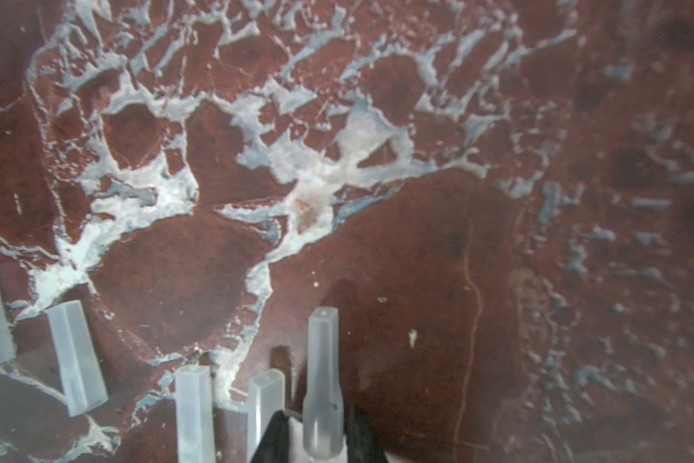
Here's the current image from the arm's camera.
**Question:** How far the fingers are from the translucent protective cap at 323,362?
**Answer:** It measures 23 mm.

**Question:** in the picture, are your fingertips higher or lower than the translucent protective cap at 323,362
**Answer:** In the picture, the fingertips appear lower than the translucent protective cap at 323,362.

